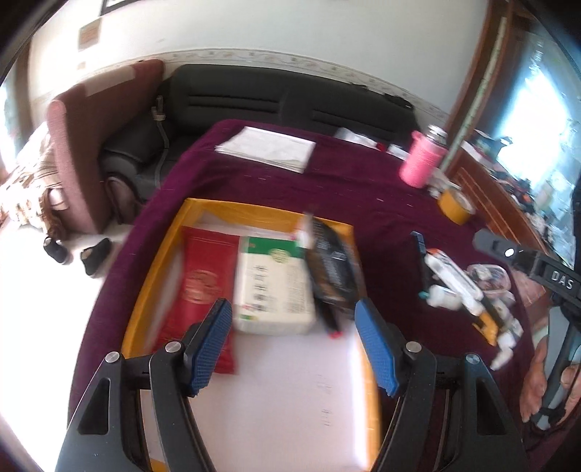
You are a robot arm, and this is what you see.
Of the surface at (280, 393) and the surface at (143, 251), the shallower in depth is the surface at (280, 393).
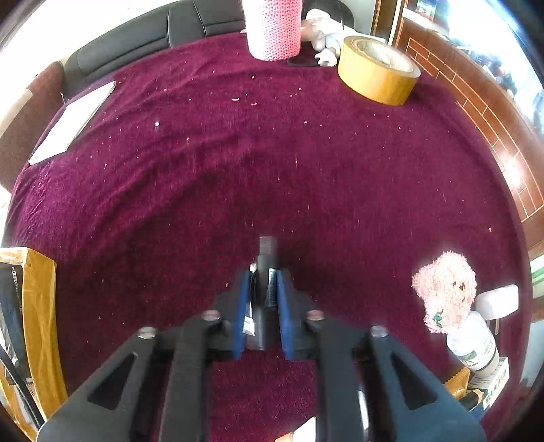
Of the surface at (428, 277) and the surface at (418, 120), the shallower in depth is the surface at (428, 277).
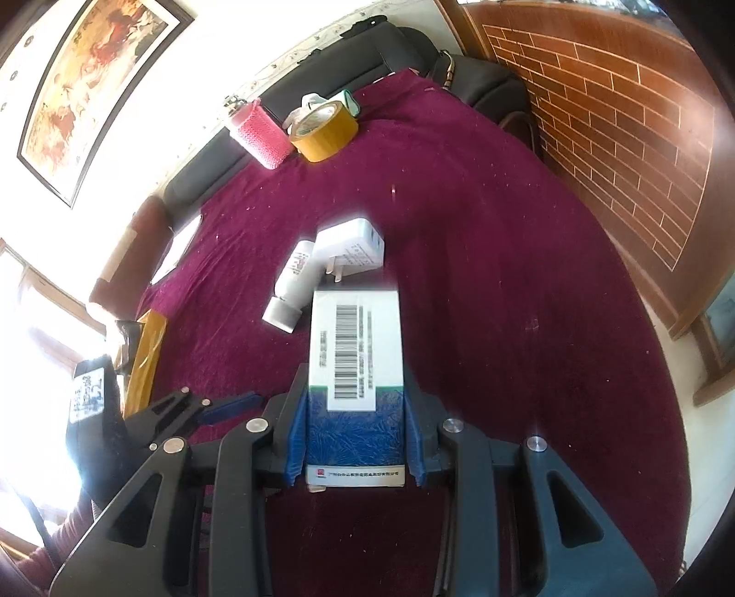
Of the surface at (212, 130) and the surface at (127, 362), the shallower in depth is the surface at (127, 362).
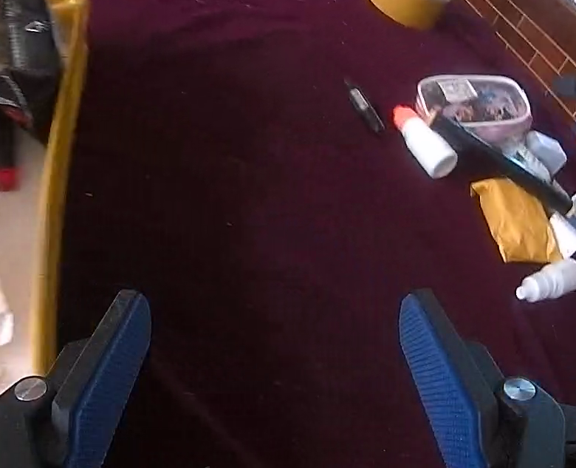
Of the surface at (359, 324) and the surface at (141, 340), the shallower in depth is the surface at (141, 340).
